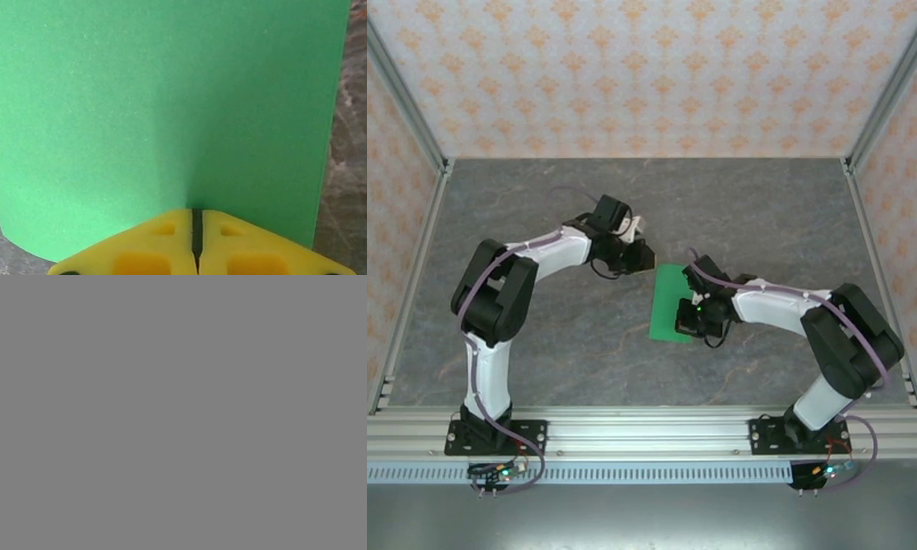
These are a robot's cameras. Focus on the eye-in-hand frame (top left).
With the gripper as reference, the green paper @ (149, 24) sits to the left.
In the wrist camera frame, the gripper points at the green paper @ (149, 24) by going up.
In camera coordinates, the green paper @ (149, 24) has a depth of 3.0 inches.
